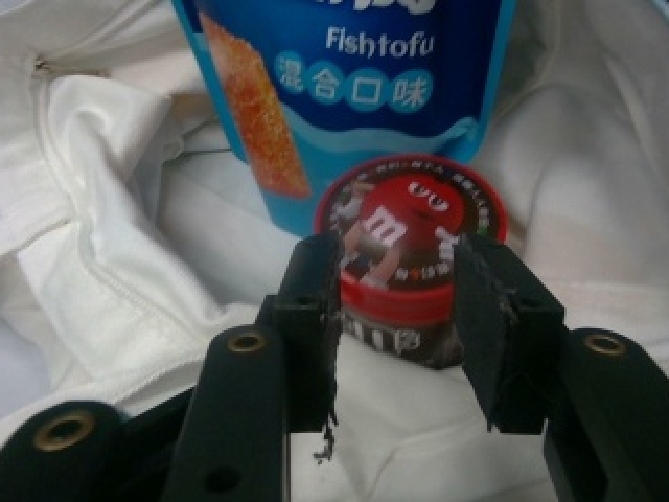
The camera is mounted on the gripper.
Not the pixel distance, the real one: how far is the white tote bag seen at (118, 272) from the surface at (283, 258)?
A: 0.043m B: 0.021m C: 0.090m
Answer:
C
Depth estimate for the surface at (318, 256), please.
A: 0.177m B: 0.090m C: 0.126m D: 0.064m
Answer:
B
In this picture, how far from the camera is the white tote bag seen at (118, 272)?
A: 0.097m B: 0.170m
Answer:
B
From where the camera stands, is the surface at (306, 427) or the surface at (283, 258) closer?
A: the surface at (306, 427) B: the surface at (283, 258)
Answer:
A
